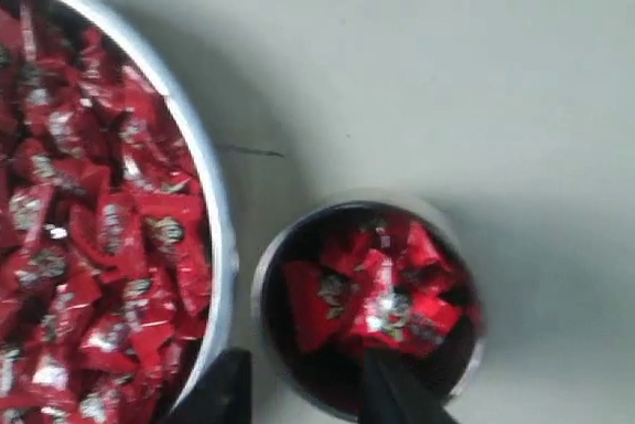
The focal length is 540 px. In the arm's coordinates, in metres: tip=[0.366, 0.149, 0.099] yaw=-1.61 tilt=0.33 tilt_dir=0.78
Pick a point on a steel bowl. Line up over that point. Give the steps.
Steel bowl: at (215, 236)
Where the gripper would land: (345, 320)
Gap right in the image ≈ -0.053 m
Gap up in the image ≈ 0.021 m
Image right, in the arm's axes = (cos(yaw), sin(yaw)) = (cos(-1.61), sin(-1.61)) = (-0.039, -0.999)
Image up, in the arm's axes = (-sin(yaw), cos(yaw)) = (0.999, -0.039)
Move = gap right × image right + gap up × image up = -0.053 × (-0.039, -0.999) + 0.021 × (0.999, -0.039) = (0.023, 0.052) m
Target = tip + move = (0.366, 0.149) + (0.023, 0.052) = (0.389, 0.201) m
Distance to move = √(0.023² + 0.052²) = 0.057 m
Lined up to begin with (within 0.02 m)? 0.057 ≥ 0.02, so no
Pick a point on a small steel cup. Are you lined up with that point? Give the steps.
Small steel cup: at (273, 260)
Where the gripper would land: (345, 320)
Gap right in the image ≈ -0.019 m
Gap up in the image ≈ 0.020 m
Image right, in the arm's axes = (cos(yaw), sin(yaw)) = (cos(-1.61), sin(-1.61)) = (-0.039, -0.999)
Image up, in the arm's axes = (-sin(yaw), cos(yaw)) = (0.999, -0.039)
Move = gap right × image right + gap up × image up = -0.019 × (-0.039, -0.999) + 0.020 × (0.999, -0.039) = (0.021, 0.018) m
Target = tip + move = (0.366, 0.149) + (0.021, 0.018) = (0.387, 0.167) m
Distance to move = √(0.021² + 0.018²) = 0.028 m
Lined up (within 0.02 m)? 0.028 ≥ 0.02, so no
